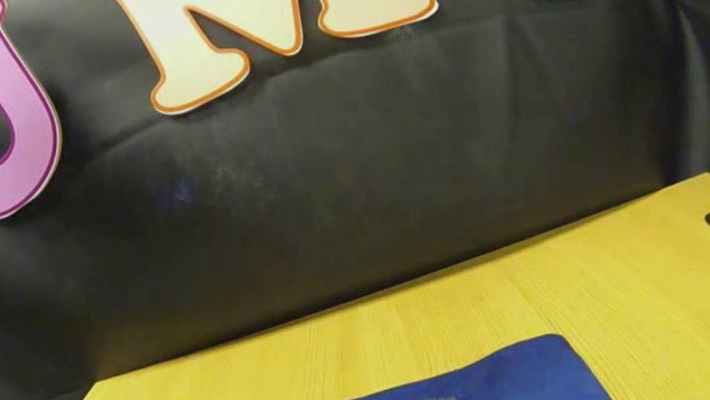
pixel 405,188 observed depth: 50.2 centimetres.
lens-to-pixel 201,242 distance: 48.6 centimetres.
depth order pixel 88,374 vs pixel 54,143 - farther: Pixel 88,374.
